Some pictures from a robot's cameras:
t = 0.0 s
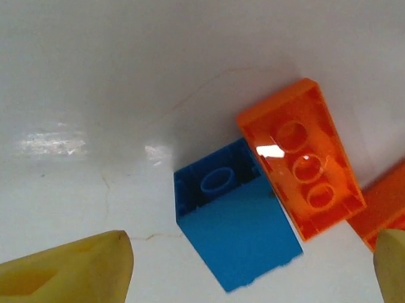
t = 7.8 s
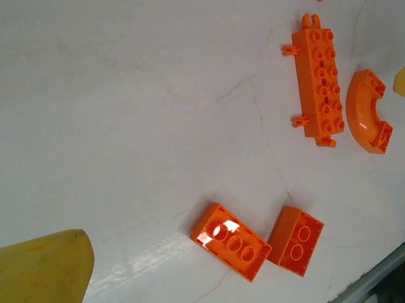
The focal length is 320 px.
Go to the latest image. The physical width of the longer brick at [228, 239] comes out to 3cm.
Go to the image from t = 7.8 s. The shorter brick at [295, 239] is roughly 4cm across.
